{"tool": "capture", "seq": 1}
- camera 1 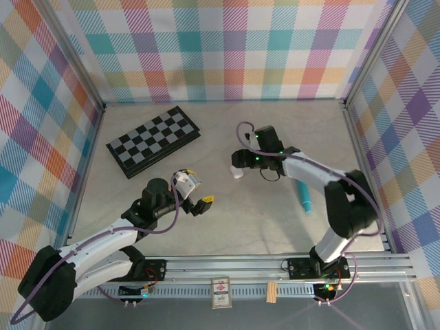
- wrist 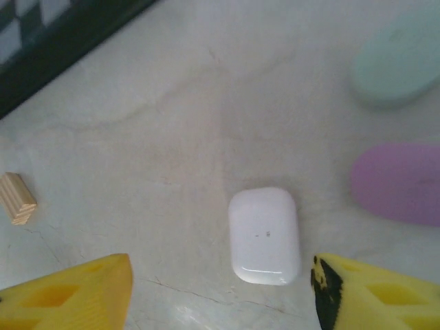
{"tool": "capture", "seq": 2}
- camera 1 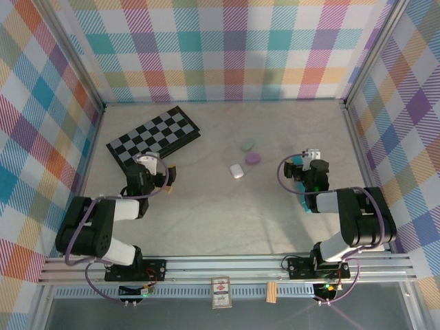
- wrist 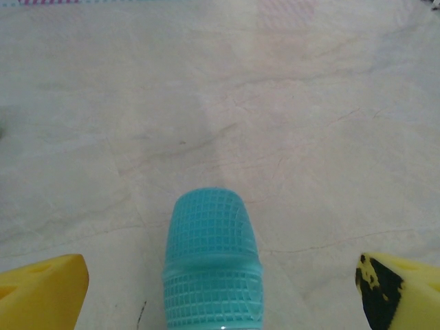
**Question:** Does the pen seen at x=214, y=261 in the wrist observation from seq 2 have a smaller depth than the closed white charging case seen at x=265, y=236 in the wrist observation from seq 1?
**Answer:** Yes

